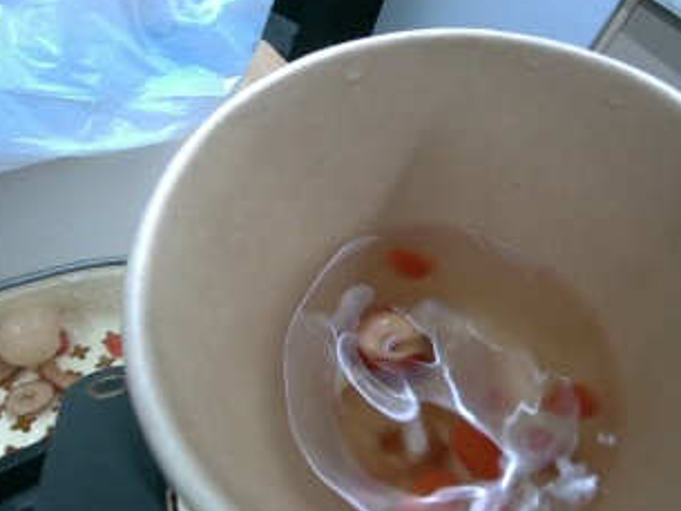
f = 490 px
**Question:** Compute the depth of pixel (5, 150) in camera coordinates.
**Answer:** 152 mm

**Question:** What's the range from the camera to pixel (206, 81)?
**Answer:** 215 mm

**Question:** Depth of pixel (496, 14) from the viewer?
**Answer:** 1291 mm

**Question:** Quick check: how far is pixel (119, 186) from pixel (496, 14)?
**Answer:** 1321 mm

